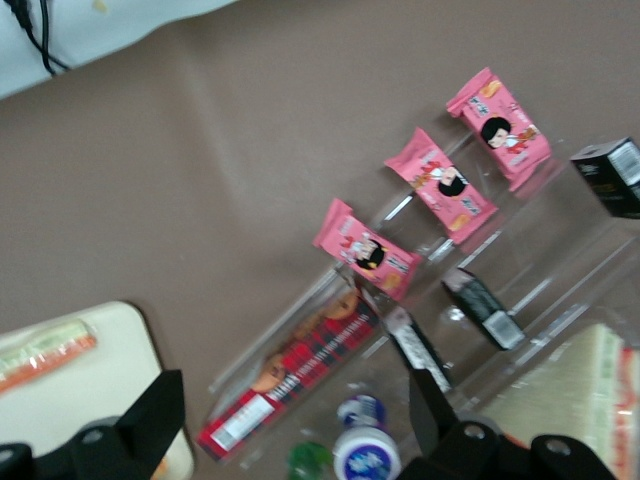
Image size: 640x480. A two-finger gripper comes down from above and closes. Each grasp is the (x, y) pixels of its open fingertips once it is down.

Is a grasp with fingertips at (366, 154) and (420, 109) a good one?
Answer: No

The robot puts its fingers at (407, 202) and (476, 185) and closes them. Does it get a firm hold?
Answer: Yes

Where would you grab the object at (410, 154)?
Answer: [[413, 209], [459, 166]]

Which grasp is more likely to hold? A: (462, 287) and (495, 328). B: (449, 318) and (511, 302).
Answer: B

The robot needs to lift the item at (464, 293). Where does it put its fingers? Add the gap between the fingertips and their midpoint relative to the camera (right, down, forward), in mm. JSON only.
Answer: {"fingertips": [[458, 325], [500, 290]], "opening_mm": 53, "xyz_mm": [151, 65, 374]}

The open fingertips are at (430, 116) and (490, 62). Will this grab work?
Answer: No

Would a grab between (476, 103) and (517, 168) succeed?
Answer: No

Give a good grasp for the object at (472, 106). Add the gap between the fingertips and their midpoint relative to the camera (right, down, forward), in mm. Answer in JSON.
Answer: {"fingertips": [[466, 161], [528, 110]], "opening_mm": 87, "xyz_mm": [194, -117, 429]}

